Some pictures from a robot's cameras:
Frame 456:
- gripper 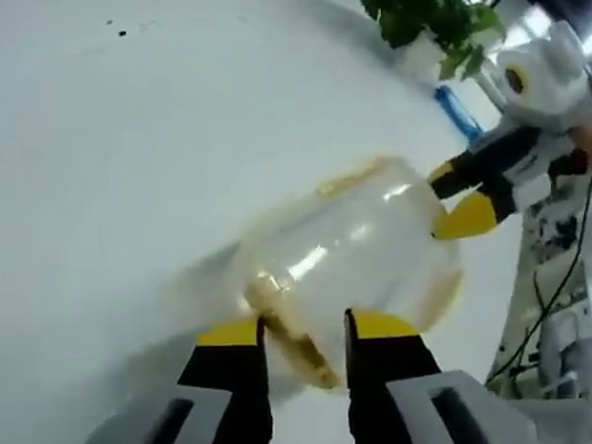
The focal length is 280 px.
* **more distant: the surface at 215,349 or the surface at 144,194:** The surface at 144,194.
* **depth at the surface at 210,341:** 9.3 cm.
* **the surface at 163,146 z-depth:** 20.0 cm.
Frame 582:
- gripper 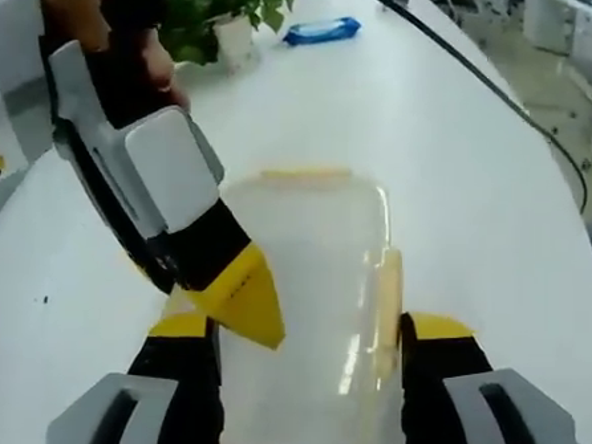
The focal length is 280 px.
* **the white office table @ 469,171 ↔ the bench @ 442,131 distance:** 6.8 cm.
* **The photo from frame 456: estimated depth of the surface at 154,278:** 16.1 cm.
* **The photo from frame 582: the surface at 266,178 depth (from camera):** 29.1 cm.
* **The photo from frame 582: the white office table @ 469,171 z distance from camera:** 23.7 cm.
